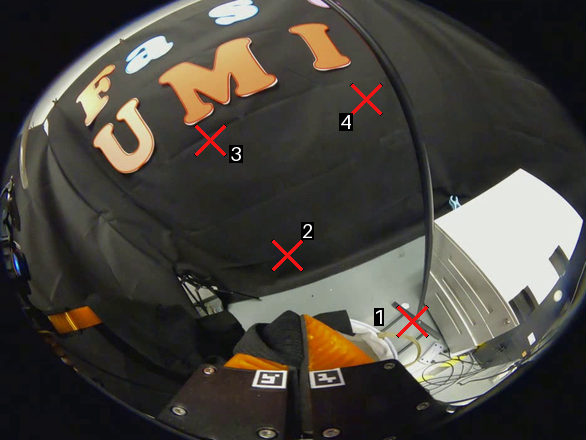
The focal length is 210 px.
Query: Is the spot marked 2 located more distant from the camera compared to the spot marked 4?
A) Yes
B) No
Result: A
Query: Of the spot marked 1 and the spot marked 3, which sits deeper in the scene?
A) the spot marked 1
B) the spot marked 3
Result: A
